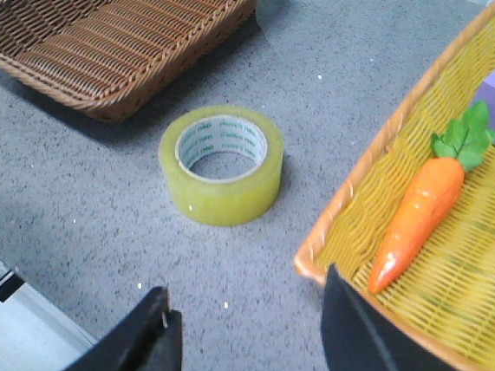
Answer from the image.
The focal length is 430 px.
In the left-right direction, how far is the toy carrot from the fingers? Use mm. A rough figure will do.
=> right by 150 mm
you're the gripper. is the tape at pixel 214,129 less than 660 mm from your fingertips? Reply YES or NO.
=> YES
left/right distance from the fingertips to the yellow basket at pixel 455,302
Use mm. A rough figure will do.
=> right by 161 mm
What is the forward (approach-axis) distance from the jaw tips to the yellow basket at pixel 455,302? Use mm. A rough figure will do.
=> 184 mm
